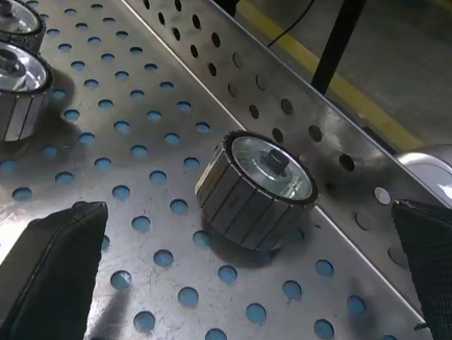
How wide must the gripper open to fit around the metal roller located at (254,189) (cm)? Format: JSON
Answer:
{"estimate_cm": 3.6}
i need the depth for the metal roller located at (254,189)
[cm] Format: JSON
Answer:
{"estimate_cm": 12.9}
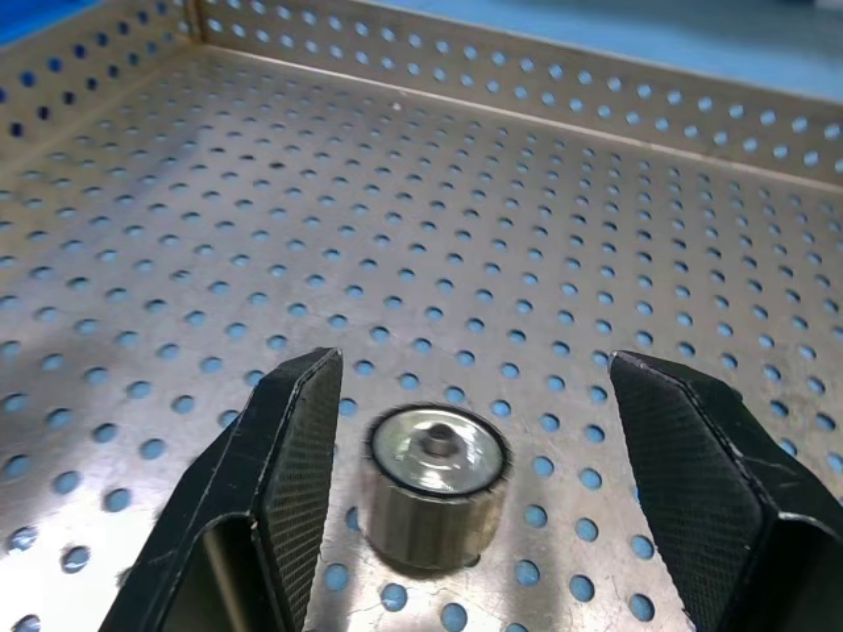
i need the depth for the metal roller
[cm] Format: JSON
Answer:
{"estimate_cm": 13.2}
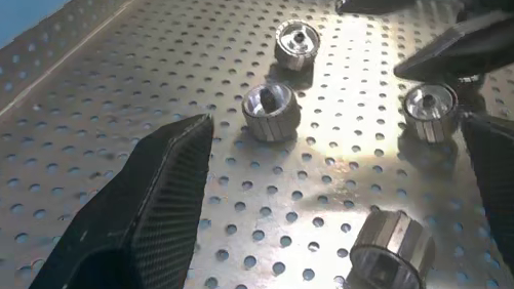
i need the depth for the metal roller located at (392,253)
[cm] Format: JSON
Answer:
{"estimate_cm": 17.7}
